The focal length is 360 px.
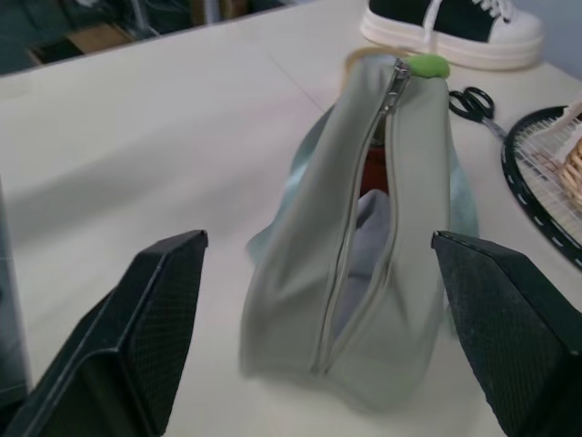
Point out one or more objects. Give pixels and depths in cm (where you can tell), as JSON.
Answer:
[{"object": "racket", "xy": [546, 173], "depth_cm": 40.0}, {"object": "green plush keychain", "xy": [426, 66]}]

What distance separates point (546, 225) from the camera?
35.4 cm

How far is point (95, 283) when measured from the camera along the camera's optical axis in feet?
1.053

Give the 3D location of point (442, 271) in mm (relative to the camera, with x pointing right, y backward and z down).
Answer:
(43, -98, 15)

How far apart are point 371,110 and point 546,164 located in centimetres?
30.9

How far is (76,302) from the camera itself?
1.018ft

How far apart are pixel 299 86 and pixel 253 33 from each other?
162 millimetres

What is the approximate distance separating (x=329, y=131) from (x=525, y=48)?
487 mm

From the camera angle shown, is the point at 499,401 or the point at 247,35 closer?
the point at 499,401

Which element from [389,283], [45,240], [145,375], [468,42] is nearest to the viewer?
[145,375]

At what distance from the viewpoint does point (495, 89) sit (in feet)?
1.659

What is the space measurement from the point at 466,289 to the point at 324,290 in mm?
116

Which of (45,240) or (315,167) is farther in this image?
(45,240)

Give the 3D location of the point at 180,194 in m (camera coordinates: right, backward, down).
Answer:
(-0.111, -0.380, -0.025)

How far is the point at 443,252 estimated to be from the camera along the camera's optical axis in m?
0.098

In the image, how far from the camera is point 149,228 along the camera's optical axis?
0.354 metres

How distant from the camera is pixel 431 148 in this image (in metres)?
0.222

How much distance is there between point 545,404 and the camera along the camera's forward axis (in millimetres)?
60
